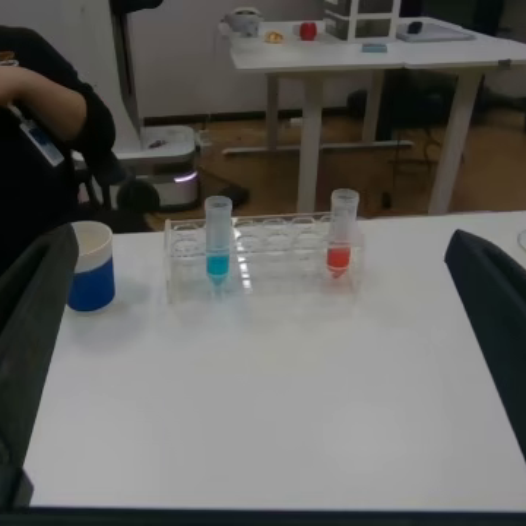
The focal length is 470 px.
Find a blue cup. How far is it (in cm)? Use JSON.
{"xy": [91, 294], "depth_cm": 53.8}
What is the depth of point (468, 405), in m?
0.440
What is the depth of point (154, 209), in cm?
225.5
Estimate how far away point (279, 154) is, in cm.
290.6
